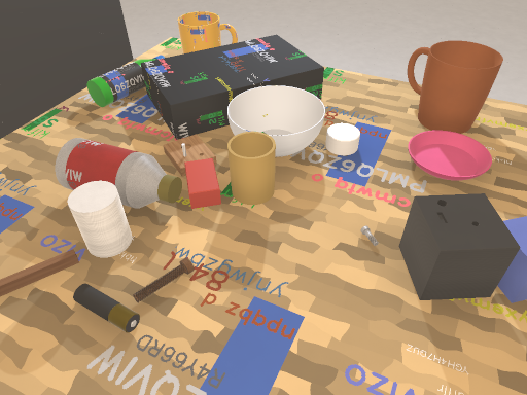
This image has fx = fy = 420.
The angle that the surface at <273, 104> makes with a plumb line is 25°.
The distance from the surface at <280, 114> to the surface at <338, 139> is 10.4 cm.
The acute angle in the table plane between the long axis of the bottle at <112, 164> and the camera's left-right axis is 21°.
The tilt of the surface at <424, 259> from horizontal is 90°.
